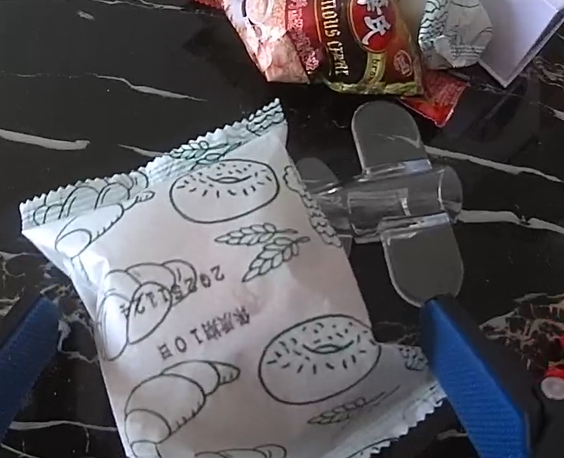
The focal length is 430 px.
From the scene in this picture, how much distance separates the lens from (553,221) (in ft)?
0.597

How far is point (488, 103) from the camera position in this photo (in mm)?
205

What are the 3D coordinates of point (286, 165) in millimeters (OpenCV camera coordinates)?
(1, -17, 119)

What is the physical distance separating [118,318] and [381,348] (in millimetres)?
61

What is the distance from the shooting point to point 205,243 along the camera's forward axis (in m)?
0.100

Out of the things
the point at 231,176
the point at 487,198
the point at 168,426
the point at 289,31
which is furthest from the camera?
the point at 487,198

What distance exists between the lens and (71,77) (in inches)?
6.10

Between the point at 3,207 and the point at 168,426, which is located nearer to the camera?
the point at 168,426

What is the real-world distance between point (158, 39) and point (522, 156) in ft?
0.617

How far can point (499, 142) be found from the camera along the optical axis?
0.637 feet

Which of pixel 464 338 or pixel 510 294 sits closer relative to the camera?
pixel 464 338

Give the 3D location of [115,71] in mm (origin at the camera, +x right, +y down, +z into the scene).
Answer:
(-69, -65, 161)

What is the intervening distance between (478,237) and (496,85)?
0.105 m

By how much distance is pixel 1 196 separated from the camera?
0.423 feet

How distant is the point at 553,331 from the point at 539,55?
0.196 meters

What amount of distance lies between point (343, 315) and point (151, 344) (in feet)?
0.142

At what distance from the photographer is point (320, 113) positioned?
175mm

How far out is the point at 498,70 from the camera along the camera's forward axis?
0.212 metres

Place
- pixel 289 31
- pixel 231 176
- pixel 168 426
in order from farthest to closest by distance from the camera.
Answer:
pixel 289 31 > pixel 231 176 > pixel 168 426

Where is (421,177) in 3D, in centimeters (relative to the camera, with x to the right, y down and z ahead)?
(4.8, -1.7, 14.2)

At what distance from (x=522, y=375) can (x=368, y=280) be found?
75 millimetres

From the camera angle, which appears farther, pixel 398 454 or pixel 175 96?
pixel 175 96

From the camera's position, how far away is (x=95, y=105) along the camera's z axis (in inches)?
6.00
